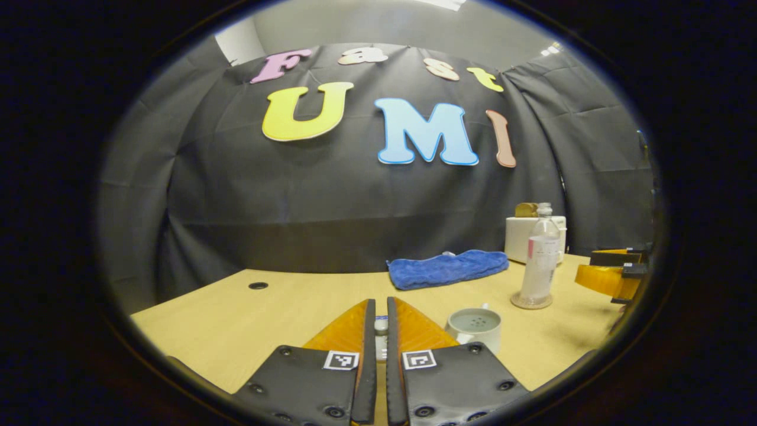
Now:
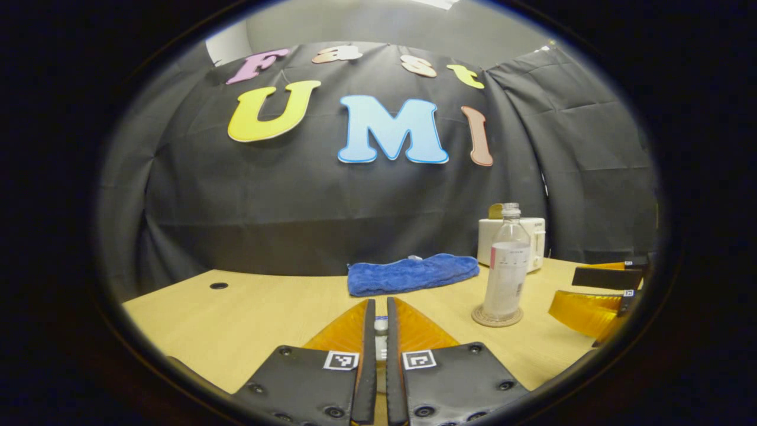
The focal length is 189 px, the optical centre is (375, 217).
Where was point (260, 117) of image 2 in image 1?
[296, 117]
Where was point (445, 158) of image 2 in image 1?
[475, 160]
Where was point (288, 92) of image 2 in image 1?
[322, 93]
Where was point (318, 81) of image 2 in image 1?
[351, 83]
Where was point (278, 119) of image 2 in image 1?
[316, 119]
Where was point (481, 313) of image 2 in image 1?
[518, 299]
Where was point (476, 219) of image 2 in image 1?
[503, 218]
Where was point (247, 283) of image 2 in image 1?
[286, 282]
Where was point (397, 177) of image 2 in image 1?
[433, 178]
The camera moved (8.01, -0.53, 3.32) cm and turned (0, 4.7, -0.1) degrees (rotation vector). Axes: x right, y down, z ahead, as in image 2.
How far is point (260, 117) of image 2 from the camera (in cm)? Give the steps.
Same point in image 1: (296, 117)
Lens distortion: too large to triangulate
Depth by eye ≈ 50.6 cm
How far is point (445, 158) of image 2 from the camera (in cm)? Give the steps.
Same point in image 1: (475, 160)
Lens distortion: too large to triangulate
Depth by eye ≈ 64.7 cm
